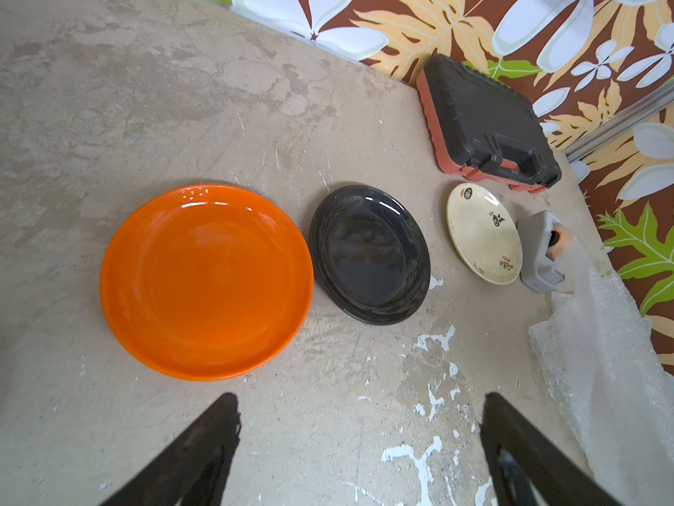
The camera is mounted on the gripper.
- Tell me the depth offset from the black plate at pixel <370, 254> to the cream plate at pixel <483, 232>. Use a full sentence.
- From the camera, the cream plate at pixel <483, 232> is more distant than the black plate at pixel <370, 254> by 109mm.
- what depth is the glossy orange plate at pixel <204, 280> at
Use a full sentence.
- Measured from the camera, the glossy orange plate at pixel <204, 280> is 241mm away.
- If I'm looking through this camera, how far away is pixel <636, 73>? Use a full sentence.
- Judging by eye, pixel <636, 73> is 528mm from the camera.
